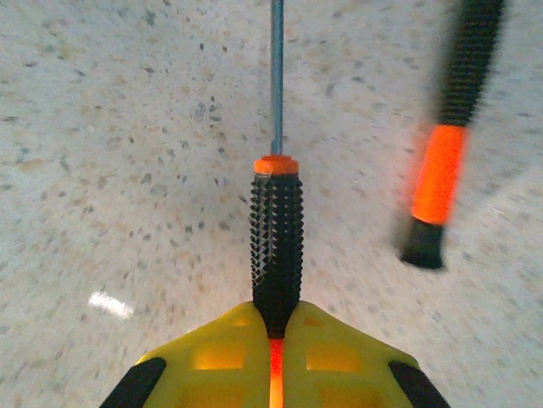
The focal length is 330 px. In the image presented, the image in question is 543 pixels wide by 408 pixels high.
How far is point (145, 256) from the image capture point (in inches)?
4.59

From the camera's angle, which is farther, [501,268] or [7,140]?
[501,268]

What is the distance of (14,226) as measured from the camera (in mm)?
111

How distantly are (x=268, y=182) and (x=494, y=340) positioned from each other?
4.89 inches

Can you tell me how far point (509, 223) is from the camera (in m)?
0.12

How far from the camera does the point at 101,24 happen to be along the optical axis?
99mm

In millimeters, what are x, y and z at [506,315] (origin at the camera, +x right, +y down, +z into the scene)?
(97, 46, 135)

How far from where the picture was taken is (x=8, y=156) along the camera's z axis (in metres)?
0.10

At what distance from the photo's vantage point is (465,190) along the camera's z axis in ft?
0.40

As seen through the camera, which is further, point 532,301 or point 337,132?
point 532,301

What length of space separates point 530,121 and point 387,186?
0.06 m

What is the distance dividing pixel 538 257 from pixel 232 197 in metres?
0.12

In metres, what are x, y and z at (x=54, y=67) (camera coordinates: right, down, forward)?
(-0.067, -0.042, 0.100)

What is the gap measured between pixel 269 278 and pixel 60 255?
0.08m

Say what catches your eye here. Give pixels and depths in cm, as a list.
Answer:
- screwdriver [277, 229]: 8.6 cm

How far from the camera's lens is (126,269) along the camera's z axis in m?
0.12

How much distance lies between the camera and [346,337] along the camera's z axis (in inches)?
2.79
